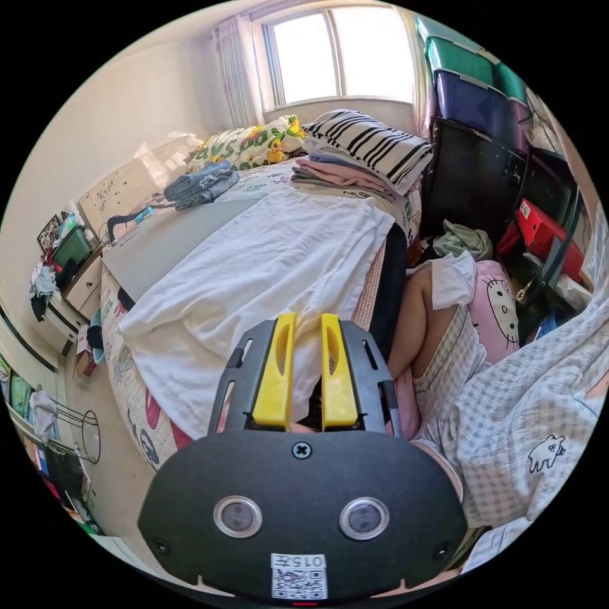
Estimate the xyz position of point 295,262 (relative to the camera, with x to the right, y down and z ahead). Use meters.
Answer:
(-0.019, -0.081, 0.300)

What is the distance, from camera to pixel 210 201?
0.746 metres

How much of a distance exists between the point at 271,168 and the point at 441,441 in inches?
67.82

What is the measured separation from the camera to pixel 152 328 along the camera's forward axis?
0.243m

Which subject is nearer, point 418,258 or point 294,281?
point 294,281

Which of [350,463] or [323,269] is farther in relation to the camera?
[323,269]

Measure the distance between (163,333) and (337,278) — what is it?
30.4 cm

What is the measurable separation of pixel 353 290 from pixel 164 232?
851mm

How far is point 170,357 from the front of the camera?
0.218 meters

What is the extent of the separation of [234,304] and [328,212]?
329mm

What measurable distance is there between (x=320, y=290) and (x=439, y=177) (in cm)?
137.2

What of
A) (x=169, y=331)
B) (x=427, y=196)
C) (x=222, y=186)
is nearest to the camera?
(x=169, y=331)

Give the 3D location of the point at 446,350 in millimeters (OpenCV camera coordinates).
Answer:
(456, 132, 463)

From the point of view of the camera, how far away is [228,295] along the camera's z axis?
24.9 centimetres

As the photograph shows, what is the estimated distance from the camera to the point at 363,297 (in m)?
0.306

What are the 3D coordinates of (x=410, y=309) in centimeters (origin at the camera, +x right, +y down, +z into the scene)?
(36.2, 0.0, 55.4)

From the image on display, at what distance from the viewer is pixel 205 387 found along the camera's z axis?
0.189m

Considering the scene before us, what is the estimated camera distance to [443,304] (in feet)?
1.522

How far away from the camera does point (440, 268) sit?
0.504 metres

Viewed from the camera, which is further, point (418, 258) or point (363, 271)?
point (418, 258)

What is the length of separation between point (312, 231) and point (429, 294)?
17.57 inches

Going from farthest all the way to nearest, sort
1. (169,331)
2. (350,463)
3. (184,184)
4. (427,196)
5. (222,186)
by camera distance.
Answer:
(427,196) > (222,186) > (184,184) > (169,331) > (350,463)

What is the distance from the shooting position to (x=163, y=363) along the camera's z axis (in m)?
0.211
